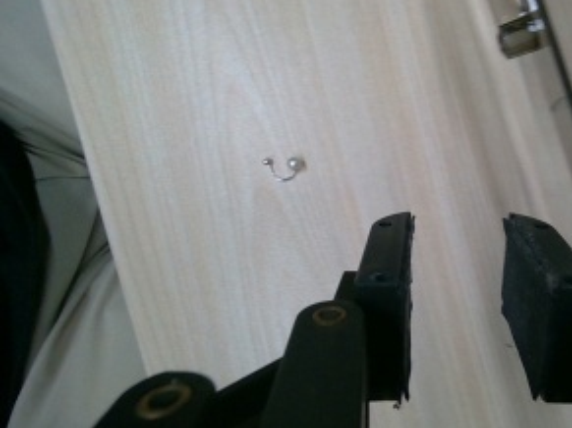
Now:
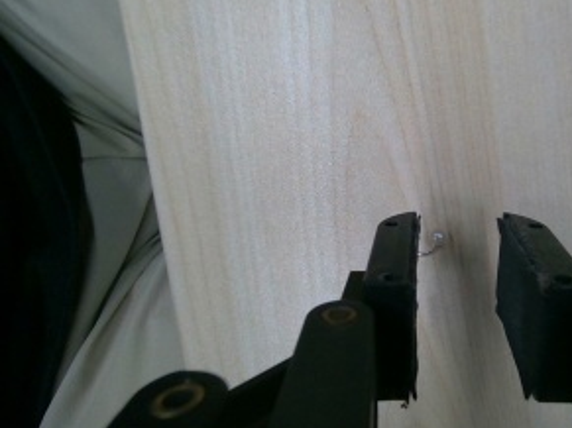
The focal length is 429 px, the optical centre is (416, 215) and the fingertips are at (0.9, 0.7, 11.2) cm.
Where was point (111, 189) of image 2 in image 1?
[63, 204]
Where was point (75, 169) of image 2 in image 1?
[30, 189]
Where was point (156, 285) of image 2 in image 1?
[109, 284]
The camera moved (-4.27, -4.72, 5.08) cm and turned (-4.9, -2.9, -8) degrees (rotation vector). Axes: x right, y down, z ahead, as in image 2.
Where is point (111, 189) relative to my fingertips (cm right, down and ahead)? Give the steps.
In image 1: (63, 204)
Lens distortion: small
Corrected for the turn = (63, 204) rotated by (4.9, 2.9, 8) degrees = (102, 122)
Shift in y = 122 - 189 = -67 px
Pixels from centre = 122 - 215 = -93 px
Depth = (focal length * move down - pixels from centre * move ahead) / shift = (429 * (-4.72) - (-93) * 5.08) / (-67) = (-2024.88 - (-472.44)) / (-67) = -1552.44 / (-67) = 23.2 cm
Right of the camera: about -16.7 cm
Down from the camera: about -1.4 cm
Offset = (right, down, depth) - fingertips = (-16.7, -1.4, 23.2) - (0.9, 0.7, 11.2) = (-17.6, -2.1, 12.0) cm
Between the fingers? no
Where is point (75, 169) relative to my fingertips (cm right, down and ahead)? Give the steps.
In image 1: (30, 189)
Lens distortion: small
Corrected for the turn = (30, 189) rotated by (4.9, 2.9, 8) degrees = (72, 103)
Shift in y = 103 - 169 = -66 px
Pixels from centre = 103 - 215 = -112 px
Depth = (focal length * move down - pixels from centre * move ahead) / shift = (429 * (-4.72) - (-112) * 5.08) / (-66) = (-2024.88 - (-568.96)) / (-66) = -1455.92 / (-66) = 22.1 cm
Right of the camera: about -17.8 cm
Down from the camera: about -2.4 cm
Offset = (right, down, depth) - fingertips = (-17.8, -2.4, 22.1) - (0.9, 0.7, 11.2) = (-18.7, -3.1, 10.9) cm
Between the fingers? no
